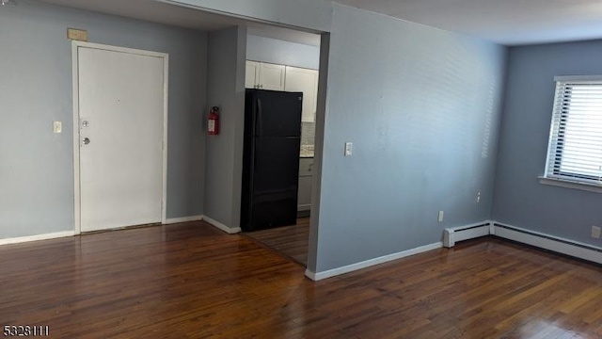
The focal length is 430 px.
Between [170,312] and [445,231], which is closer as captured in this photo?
[170,312]

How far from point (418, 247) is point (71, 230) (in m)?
3.55

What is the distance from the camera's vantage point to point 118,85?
459cm

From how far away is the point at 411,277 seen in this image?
3787 millimetres

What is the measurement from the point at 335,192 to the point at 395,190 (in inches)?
29.8

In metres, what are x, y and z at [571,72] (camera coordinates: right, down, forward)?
(2.84, -1.01, 4.57)

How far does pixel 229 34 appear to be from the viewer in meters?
4.73

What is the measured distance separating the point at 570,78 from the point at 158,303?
14.9ft

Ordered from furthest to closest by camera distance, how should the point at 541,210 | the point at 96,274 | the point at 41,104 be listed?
the point at 541,210
the point at 41,104
the point at 96,274

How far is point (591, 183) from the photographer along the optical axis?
4.47 meters

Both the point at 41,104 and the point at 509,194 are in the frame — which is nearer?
the point at 41,104

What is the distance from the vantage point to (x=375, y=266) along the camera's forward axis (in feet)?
13.2

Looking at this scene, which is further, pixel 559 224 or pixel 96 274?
pixel 559 224

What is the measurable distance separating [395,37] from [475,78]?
1.37m

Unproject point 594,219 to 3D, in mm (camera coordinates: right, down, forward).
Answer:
(3036, 521, 4500)

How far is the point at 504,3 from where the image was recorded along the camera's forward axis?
309 cm

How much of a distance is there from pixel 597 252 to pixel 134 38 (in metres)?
5.26

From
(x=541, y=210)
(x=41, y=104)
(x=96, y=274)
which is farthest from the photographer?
(x=541, y=210)

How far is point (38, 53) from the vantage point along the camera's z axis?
159 inches

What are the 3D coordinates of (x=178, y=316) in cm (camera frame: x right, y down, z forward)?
(-81, 97, 287)

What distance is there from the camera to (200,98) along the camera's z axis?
16.9 ft

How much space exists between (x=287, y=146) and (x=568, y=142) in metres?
3.07

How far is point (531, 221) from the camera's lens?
4984 mm
